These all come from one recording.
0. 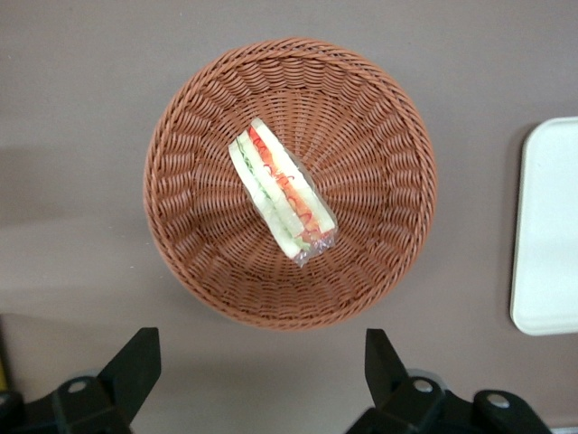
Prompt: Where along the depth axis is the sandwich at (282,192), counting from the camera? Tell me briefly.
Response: 30.1 cm or so.

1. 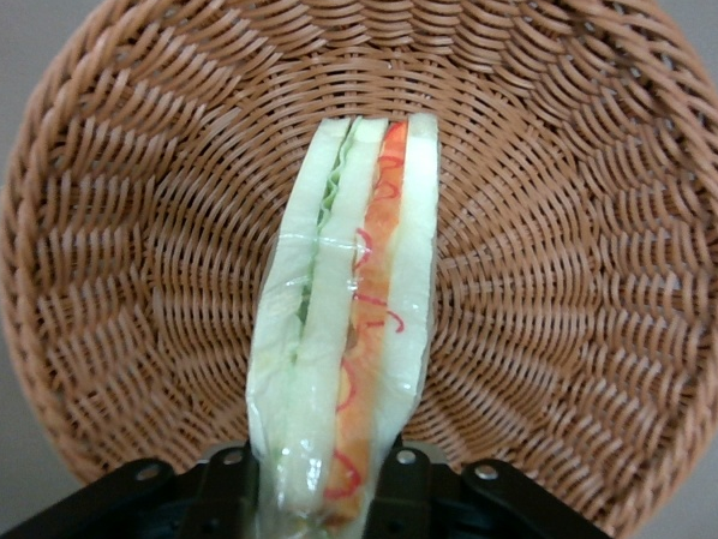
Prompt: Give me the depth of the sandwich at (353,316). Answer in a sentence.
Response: It's 13.4 cm away.

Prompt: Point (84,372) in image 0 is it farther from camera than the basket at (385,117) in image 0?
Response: Yes

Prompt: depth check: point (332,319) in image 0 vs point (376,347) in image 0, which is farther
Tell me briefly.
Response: Point (332,319) in image 0, by depth.

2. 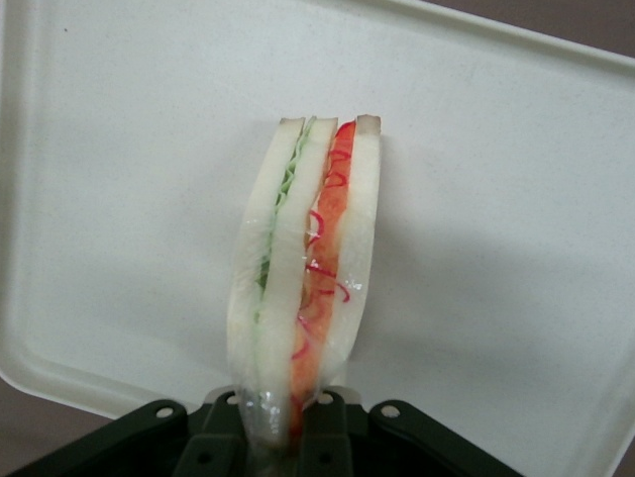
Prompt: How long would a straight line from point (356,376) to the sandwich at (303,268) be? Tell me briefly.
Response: roughly 12.7 cm

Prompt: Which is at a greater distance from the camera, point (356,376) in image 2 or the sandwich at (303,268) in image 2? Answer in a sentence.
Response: Point (356,376) in image 2 is more distant.

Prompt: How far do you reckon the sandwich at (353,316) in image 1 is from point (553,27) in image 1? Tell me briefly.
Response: Somewhere around 12.4 cm.

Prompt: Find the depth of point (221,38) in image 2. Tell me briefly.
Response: Around 19.9 cm.

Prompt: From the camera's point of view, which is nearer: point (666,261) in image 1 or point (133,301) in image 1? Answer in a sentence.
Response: Point (666,261) in image 1 sits closer.

